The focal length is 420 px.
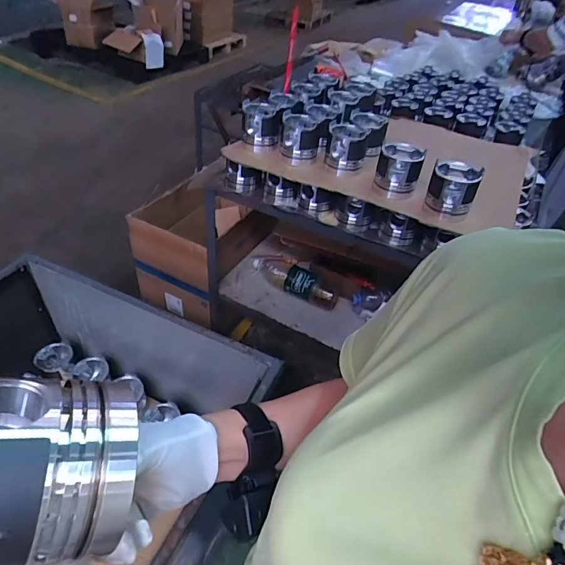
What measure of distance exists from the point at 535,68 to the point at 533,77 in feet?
0.123

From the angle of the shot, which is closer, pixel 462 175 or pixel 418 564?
pixel 418 564

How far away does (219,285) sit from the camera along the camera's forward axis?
1.449 metres

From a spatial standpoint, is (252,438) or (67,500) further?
(252,438)

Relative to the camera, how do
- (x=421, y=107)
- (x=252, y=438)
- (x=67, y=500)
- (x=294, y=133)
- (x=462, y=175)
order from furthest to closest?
(x=421, y=107) → (x=294, y=133) → (x=462, y=175) → (x=252, y=438) → (x=67, y=500)

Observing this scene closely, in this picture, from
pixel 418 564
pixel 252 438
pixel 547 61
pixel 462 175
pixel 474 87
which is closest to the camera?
pixel 418 564

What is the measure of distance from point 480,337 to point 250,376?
0.779m

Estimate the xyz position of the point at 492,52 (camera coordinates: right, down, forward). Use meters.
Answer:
(1.006, -1.105, 2.038)

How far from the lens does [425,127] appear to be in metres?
1.349

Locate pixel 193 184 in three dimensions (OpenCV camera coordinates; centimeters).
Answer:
(-23.9, -26.2, 113.5)

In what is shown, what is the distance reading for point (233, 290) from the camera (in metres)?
1.472

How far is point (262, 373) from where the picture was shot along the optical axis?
0.930 meters

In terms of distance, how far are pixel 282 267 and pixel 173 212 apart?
1.476 feet

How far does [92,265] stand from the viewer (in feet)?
7.576

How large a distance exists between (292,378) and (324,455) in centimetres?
152.1

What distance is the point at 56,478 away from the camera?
0.756 ft

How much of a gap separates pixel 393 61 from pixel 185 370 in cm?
160.5

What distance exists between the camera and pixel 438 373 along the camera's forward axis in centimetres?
23.2

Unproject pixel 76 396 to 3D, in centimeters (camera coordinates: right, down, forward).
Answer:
(-12.5, 6.9, 25.6)

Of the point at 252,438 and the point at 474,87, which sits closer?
the point at 252,438

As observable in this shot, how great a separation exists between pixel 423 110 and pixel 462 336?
4.858ft

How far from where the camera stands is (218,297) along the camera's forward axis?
1.423 meters

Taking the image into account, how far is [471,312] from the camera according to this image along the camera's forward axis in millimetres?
237
